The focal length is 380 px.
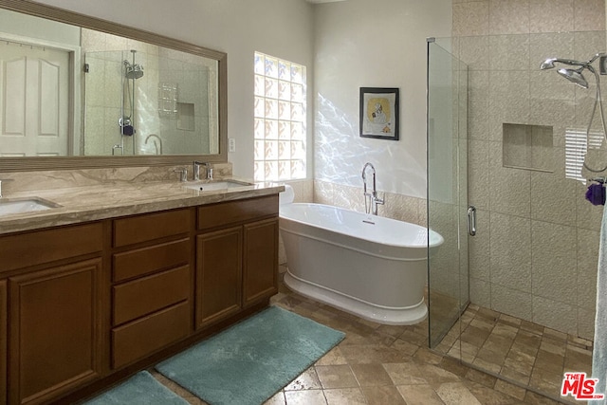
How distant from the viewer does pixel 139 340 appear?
1962 mm

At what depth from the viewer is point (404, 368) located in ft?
7.02

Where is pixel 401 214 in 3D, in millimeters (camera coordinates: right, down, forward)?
(923, 116, 3537)

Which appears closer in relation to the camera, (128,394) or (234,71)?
(128,394)

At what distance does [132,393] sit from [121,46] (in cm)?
207

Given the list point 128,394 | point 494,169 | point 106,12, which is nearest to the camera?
point 128,394

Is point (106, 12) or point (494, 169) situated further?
point (494, 169)

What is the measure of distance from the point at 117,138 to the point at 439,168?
217 centimetres

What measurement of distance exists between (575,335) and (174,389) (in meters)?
2.52

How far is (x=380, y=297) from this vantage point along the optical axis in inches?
107

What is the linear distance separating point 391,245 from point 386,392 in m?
0.97

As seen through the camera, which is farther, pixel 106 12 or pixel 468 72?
pixel 468 72

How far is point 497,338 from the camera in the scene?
8.20 feet

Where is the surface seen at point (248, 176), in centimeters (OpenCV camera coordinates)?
(-50, -23, 341)

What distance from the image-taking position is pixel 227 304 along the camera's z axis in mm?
2438

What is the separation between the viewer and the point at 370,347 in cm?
236

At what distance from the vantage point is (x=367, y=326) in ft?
8.65

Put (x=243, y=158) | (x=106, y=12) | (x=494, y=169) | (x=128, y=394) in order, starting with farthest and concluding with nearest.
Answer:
(x=243, y=158) > (x=494, y=169) > (x=106, y=12) > (x=128, y=394)

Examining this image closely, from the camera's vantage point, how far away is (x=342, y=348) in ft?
7.67

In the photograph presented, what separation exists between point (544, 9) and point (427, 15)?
92cm

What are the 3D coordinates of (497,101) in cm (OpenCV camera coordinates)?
(140, -73, 272)

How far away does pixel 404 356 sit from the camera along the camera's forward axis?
2.27 m

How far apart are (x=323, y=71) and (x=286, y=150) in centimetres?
94
